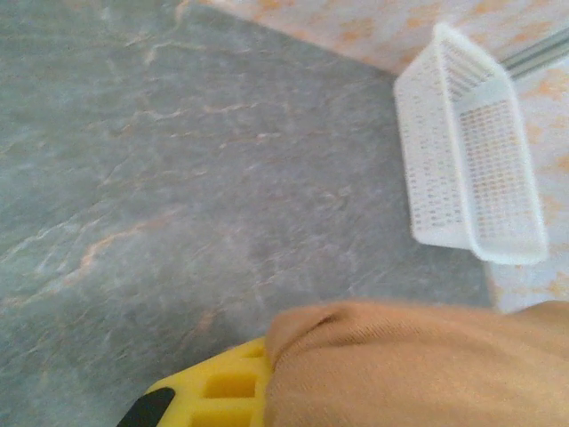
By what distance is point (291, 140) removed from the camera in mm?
426

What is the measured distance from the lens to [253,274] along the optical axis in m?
0.358

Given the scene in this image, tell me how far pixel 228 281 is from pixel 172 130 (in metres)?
0.156

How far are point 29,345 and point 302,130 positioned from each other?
1.135 feet

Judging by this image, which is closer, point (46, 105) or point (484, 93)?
point (46, 105)

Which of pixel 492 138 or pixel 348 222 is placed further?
pixel 492 138

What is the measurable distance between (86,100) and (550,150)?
2.353 ft

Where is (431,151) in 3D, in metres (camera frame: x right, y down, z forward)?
(0.213, -0.088, 0.491)

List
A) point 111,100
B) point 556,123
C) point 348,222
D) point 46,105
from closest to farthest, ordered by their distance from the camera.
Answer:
point 46,105
point 111,100
point 348,222
point 556,123

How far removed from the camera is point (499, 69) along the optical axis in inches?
24.07

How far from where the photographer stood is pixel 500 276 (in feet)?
2.243

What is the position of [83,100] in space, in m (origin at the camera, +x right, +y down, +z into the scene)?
(-0.167, -0.097, 0.294)

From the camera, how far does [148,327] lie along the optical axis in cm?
28.9

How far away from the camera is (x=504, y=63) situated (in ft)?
2.083

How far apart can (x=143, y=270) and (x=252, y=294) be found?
0.109 metres

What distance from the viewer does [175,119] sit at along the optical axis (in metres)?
0.341

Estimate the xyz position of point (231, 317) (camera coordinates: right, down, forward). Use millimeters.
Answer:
(-46, 98, 334)

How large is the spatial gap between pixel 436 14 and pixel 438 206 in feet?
0.886

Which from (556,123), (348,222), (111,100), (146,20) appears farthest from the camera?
(556,123)

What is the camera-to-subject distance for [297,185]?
0.417 m

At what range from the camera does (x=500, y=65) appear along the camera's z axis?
2.018 ft

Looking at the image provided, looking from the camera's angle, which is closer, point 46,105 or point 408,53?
point 46,105

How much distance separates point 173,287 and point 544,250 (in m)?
0.576
